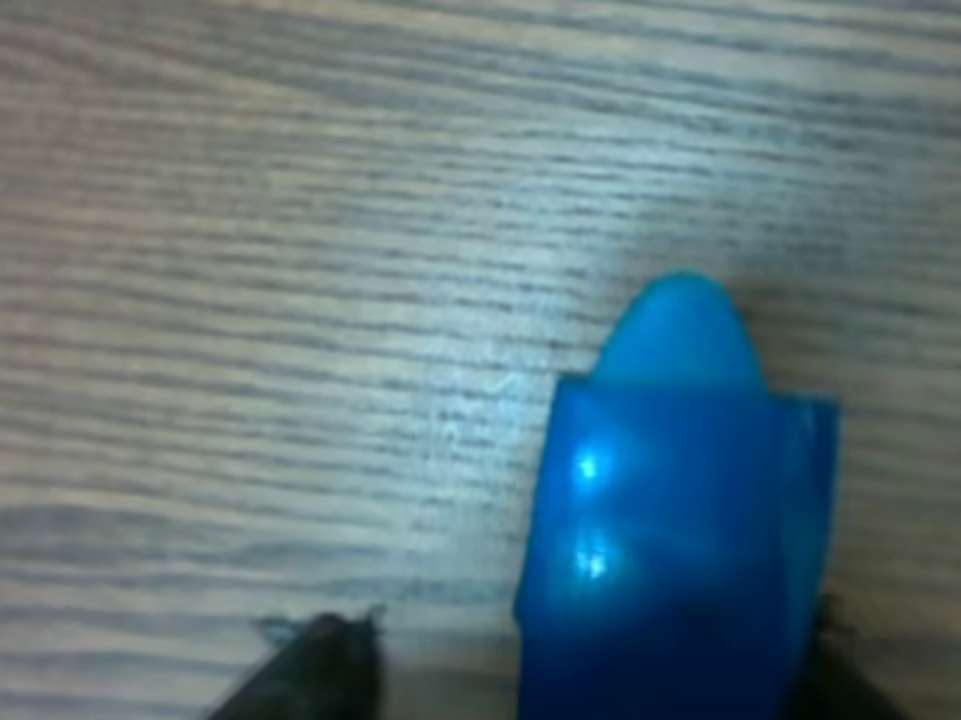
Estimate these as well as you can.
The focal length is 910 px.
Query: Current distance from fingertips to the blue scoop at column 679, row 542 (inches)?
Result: 1.2
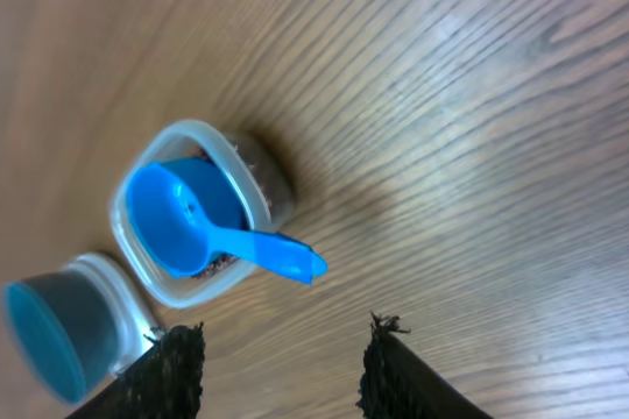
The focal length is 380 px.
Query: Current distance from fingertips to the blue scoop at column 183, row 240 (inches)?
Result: 9.2
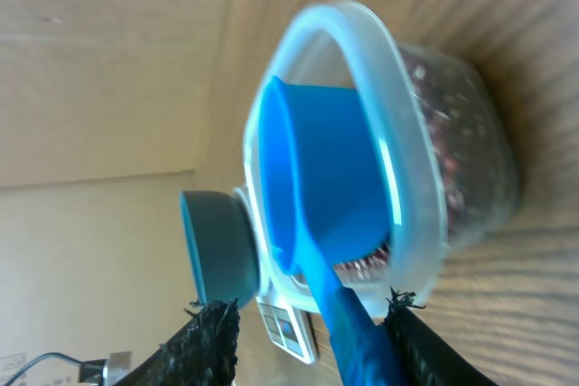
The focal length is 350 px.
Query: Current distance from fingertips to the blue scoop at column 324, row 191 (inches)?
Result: 1.9
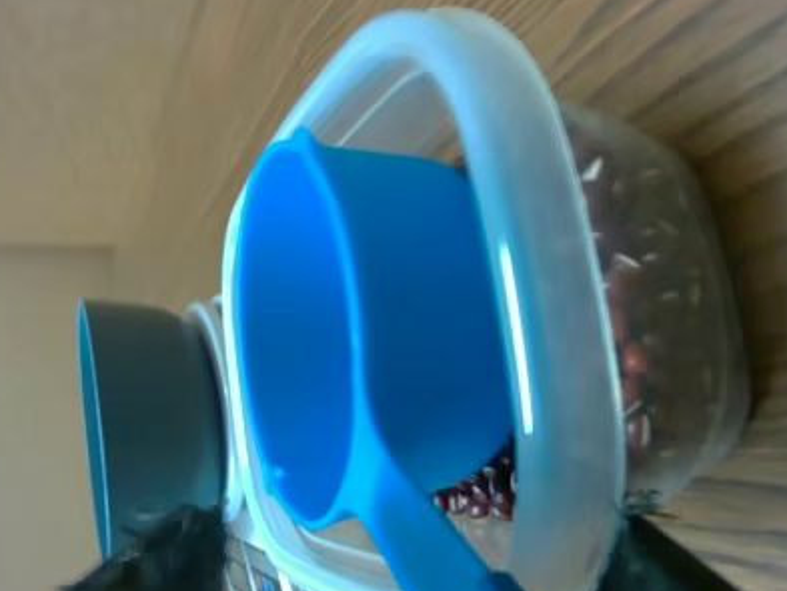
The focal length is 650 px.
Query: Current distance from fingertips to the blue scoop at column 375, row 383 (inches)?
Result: 1.1
